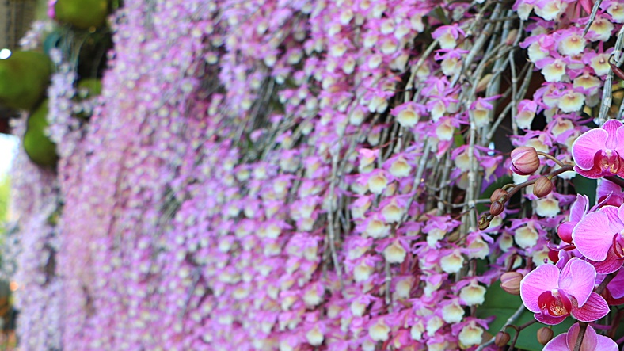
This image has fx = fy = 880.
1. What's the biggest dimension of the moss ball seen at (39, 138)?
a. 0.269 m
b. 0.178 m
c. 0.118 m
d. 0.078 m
b.
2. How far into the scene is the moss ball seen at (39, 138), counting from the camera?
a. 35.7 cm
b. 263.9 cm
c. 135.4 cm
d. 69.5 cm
b.
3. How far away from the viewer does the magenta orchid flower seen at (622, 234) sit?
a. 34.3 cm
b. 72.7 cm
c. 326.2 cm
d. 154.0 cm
b.
